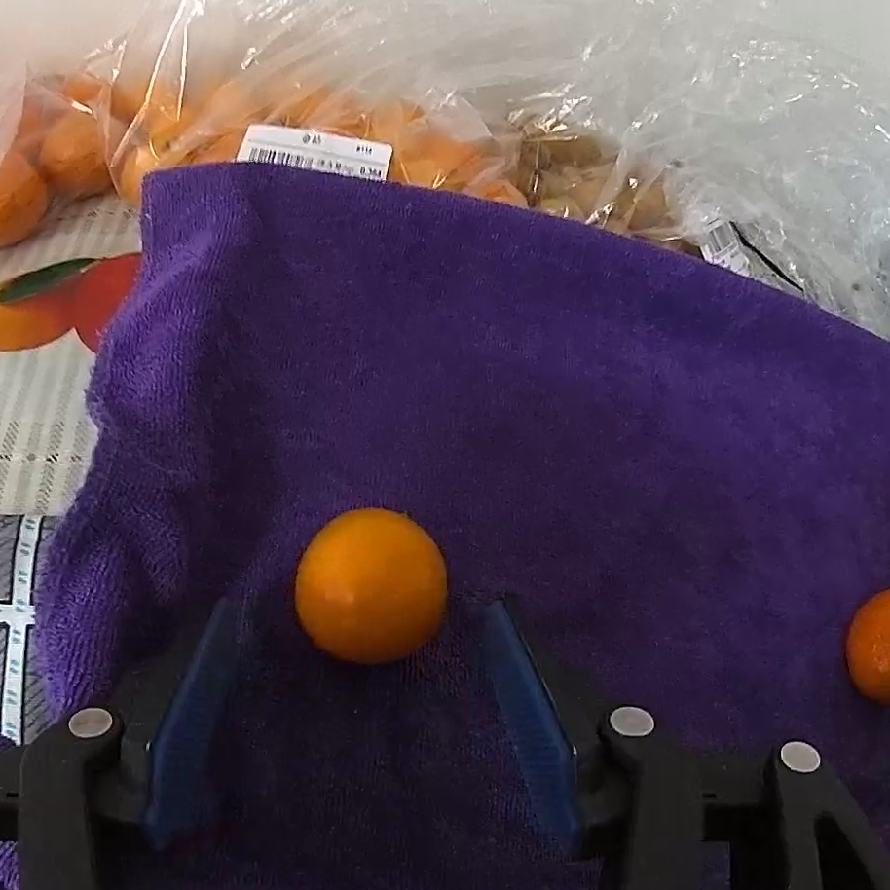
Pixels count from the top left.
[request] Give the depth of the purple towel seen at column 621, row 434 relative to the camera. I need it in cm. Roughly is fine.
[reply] 18 centimeters
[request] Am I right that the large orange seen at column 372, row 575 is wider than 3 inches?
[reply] no
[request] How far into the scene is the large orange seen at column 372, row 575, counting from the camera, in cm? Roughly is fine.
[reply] 12 centimeters
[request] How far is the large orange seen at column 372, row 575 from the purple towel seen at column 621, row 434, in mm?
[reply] 108 millimeters
